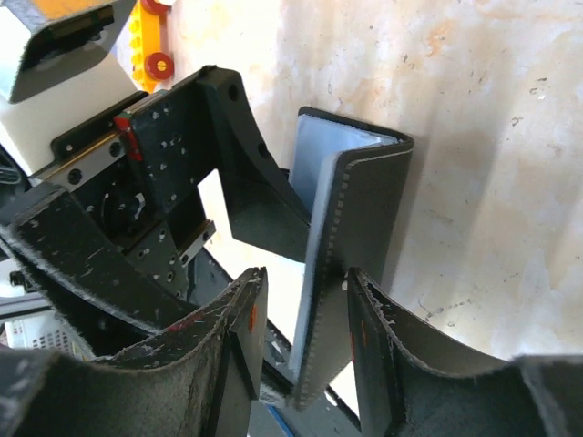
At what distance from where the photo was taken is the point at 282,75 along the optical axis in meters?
0.257

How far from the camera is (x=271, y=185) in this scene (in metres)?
0.199

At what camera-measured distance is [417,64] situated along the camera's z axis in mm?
170

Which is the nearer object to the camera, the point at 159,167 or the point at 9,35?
the point at 9,35

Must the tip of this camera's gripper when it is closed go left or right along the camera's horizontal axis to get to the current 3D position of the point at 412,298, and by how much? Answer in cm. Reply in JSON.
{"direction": "right", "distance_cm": 5.3}

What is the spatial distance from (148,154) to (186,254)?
70mm

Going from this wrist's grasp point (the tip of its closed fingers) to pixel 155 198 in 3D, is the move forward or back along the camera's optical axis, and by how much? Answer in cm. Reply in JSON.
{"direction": "forward", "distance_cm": 3.3}

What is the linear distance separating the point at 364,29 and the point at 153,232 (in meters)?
0.142

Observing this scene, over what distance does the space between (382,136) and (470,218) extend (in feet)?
0.194

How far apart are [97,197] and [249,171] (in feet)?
0.226

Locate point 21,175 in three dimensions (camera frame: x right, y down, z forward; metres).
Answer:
(-0.121, -0.019, 0.183)

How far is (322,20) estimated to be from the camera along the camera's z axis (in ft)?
0.718

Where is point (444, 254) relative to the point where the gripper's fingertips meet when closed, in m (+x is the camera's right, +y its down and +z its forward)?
(0.062, -0.006, 0.021)

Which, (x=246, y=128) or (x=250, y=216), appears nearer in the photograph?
(x=246, y=128)

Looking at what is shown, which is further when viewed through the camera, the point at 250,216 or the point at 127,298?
the point at 250,216

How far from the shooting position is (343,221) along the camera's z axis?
0.147 m

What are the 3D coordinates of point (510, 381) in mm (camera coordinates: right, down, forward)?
(19, 14, 33)

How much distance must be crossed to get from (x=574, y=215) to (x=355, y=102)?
0.117 metres

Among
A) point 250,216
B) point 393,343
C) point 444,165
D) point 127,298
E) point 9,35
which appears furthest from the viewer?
point 250,216

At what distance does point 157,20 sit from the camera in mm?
414

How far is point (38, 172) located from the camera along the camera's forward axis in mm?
148

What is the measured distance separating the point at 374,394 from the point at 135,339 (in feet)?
0.417

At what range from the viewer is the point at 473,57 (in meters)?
0.149

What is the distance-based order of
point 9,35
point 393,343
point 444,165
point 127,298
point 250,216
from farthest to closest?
point 250,216 > point 444,165 > point 127,298 > point 9,35 > point 393,343

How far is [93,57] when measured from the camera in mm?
155

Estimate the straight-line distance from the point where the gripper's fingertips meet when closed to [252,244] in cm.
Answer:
9.5

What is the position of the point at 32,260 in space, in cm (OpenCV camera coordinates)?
(-8.0, 1.3, 12.6)
